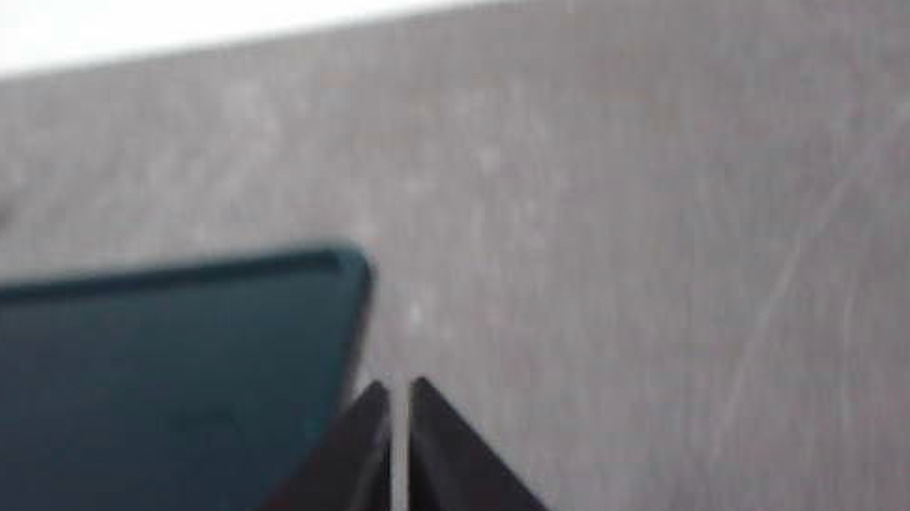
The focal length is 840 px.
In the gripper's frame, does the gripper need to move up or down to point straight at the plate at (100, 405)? Go down.
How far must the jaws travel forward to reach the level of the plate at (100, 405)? Close to 0.193 m.
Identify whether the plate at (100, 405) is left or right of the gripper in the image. Left, that's it.
